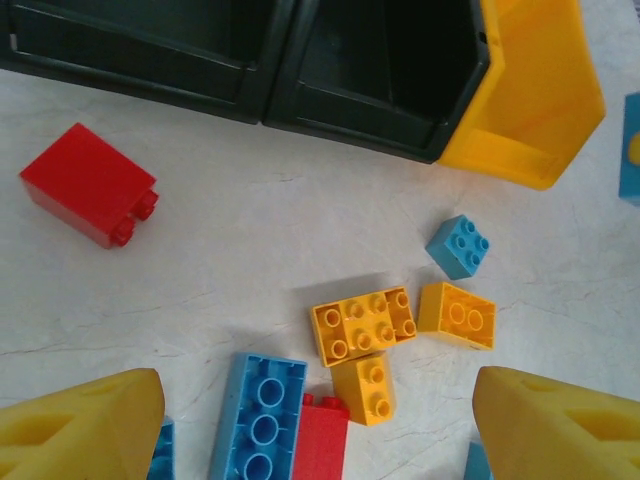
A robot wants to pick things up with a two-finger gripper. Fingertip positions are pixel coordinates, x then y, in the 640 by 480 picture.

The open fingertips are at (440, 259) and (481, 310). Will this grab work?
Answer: No

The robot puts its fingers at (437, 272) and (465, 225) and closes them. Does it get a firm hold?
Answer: Yes

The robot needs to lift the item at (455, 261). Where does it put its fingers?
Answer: [[426, 211], [479, 285]]

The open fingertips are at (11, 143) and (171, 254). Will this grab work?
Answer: Yes

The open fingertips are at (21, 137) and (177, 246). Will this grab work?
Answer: Yes

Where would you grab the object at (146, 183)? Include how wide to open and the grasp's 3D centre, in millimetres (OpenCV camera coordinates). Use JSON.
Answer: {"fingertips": [[53, 246], [137, 159]], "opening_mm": 55, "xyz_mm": [-99, -19, 179]}

